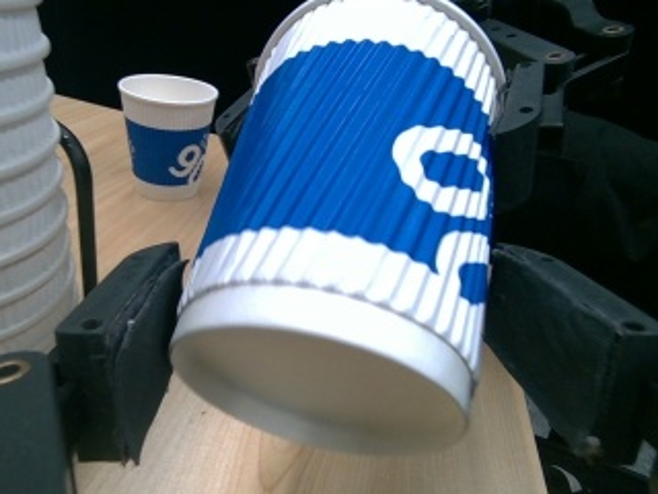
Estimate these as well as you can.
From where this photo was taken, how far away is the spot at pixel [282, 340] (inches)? roughly 2.4 inches
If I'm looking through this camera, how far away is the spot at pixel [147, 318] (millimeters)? roughly 72 millimeters
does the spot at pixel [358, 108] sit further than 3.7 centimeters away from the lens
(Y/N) Y
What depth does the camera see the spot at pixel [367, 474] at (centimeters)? roughly 21.2 centimeters
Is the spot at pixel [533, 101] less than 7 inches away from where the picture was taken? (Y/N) Y
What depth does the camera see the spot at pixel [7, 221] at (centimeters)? roughly 12.8 centimeters
